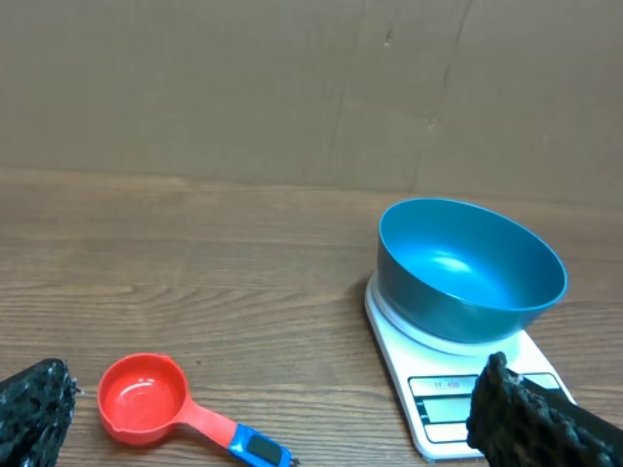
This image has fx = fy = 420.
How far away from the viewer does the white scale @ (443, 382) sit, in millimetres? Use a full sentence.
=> Seen from the camera, the white scale @ (443, 382) lies at a depth of 364 millimetres.
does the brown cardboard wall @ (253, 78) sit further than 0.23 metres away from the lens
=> Yes.
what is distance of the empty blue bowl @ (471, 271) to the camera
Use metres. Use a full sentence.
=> In camera coordinates, the empty blue bowl @ (471, 271) has a depth of 0.464 metres.
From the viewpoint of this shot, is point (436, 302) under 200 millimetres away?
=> No.
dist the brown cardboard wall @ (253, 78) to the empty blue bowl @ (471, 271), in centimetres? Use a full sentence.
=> The distance separating the brown cardboard wall @ (253, 78) and the empty blue bowl @ (471, 271) is roughly 37.0 centimetres.
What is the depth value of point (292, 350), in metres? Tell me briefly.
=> The distance from the camera to point (292, 350) is 0.392 metres.
